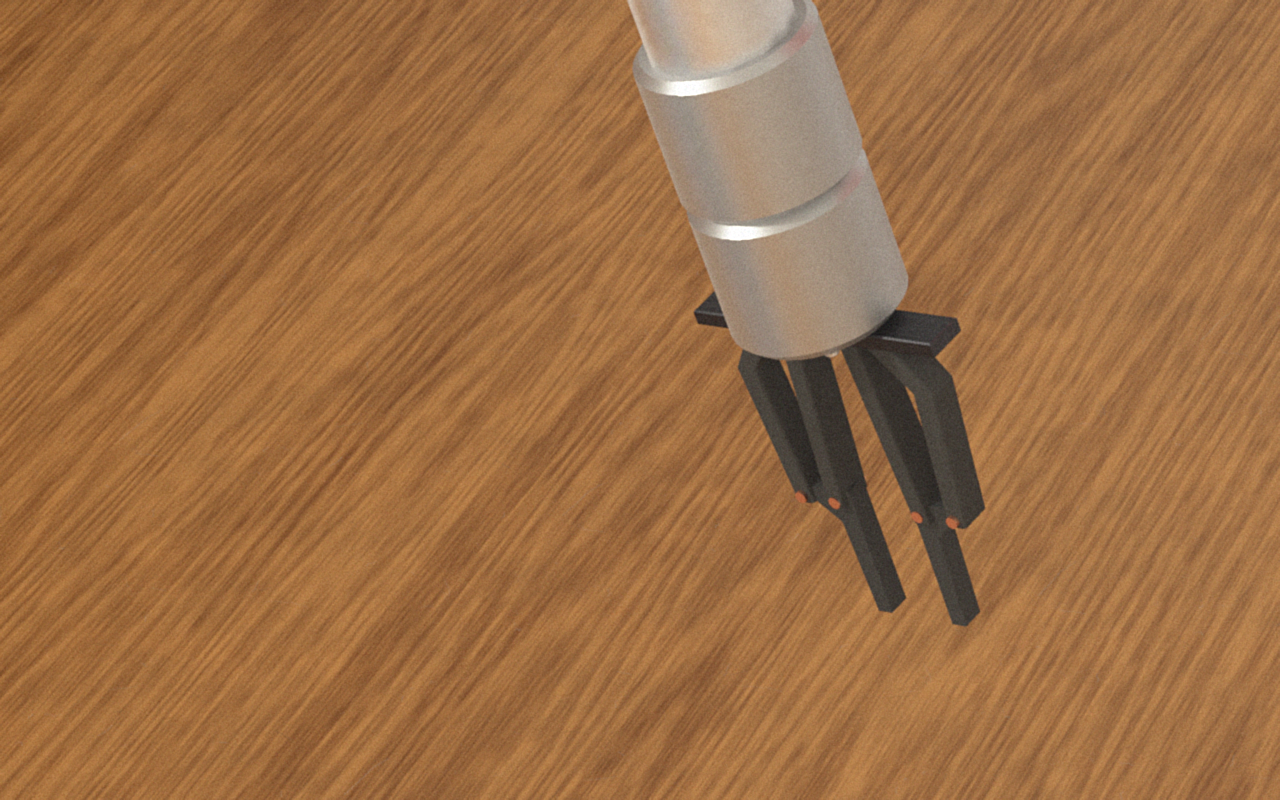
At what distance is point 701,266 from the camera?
3678 mm

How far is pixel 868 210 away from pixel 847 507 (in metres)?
0.129

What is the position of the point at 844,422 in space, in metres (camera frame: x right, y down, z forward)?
(0.070, 0.008, 1.847)

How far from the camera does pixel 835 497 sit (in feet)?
6.085

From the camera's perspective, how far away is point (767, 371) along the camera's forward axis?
1.846m

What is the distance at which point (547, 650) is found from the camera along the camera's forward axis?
3.290 metres

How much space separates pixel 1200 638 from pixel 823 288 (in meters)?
1.515

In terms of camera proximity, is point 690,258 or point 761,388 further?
point 690,258

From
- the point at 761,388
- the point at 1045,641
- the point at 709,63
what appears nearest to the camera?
the point at 709,63

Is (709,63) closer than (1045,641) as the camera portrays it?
Yes

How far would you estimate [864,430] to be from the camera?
3481 millimetres

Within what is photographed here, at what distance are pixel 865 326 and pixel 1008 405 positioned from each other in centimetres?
172.0

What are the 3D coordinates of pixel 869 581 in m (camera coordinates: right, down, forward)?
(0.079, 0.063, 1.877)

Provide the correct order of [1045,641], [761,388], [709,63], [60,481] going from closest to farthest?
[709,63] < [761,388] < [1045,641] < [60,481]

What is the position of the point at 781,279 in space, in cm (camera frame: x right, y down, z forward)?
(4.6, -3.9, 176.8)

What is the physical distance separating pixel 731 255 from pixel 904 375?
0.073 meters

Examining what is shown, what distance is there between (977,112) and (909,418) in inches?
80.02

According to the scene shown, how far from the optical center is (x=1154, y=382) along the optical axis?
138.02 inches

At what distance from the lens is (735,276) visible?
177.5cm

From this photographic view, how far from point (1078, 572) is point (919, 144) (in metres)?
0.564

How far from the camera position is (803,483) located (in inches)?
73.34

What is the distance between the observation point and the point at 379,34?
157.81 inches

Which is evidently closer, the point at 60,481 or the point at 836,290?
the point at 836,290
